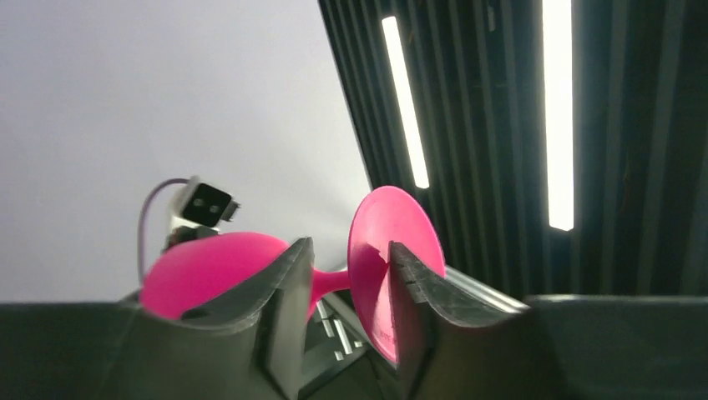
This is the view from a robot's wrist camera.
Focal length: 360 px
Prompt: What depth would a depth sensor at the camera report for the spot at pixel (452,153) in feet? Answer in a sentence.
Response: The estimated depth of the spot at pixel (452,153) from the camera is 7.4 ft.

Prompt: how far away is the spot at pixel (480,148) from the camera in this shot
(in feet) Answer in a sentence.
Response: The camera sees the spot at pixel (480,148) at a depth of 6.7 ft.

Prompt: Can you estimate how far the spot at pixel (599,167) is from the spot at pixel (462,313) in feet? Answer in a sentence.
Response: The distance of the spot at pixel (462,313) from the spot at pixel (599,167) is about 6.2 ft.

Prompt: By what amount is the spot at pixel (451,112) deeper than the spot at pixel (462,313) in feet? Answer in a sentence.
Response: The additional distance from the camera to the spot at pixel (451,112), beyond the spot at pixel (462,313), is 6.7 ft.

